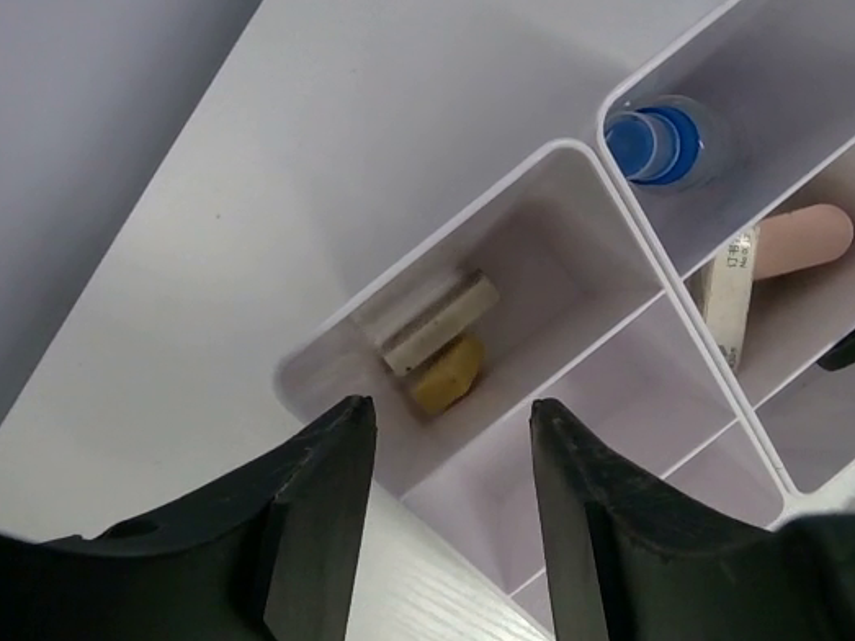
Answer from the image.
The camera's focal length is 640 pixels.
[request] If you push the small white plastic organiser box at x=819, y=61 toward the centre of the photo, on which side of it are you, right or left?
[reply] right
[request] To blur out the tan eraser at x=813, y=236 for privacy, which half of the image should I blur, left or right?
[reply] right
